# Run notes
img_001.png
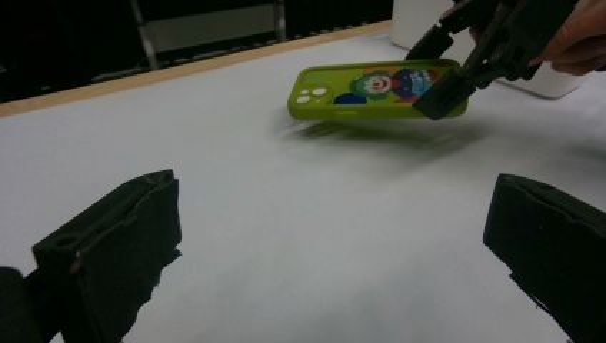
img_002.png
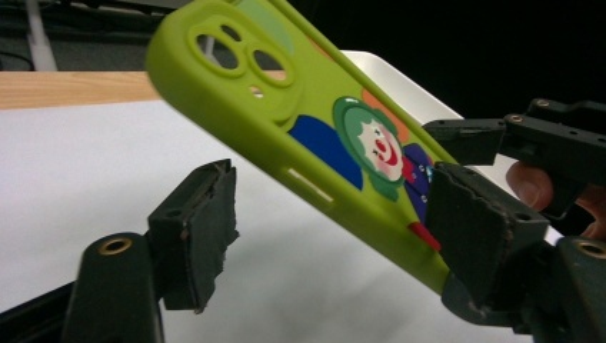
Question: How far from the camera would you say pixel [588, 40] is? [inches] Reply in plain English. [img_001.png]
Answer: 8.4 in from the camera.

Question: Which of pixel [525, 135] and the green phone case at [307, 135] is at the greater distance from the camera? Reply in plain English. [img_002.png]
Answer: Pixel [525, 135] is the farther one.

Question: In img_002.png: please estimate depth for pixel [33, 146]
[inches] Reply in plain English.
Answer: Estimated at 9.9 in.

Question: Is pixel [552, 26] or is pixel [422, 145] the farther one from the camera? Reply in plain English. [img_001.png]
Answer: Pixel [422, 145] is more distant.

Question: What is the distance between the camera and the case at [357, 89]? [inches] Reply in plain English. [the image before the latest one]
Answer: Somewhere near 11.2 in.

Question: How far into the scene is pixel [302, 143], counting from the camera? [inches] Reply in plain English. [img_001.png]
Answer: Close to 11.7 in.

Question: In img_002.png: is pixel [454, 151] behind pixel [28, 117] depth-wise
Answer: No.

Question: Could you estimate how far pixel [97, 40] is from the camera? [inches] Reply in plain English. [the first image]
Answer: That's 63.8 in.

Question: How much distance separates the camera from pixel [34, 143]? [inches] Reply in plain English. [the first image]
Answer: Close to 11.7 in.

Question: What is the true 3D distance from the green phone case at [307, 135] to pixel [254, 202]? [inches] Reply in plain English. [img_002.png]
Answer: Best guess: 8.2 in.

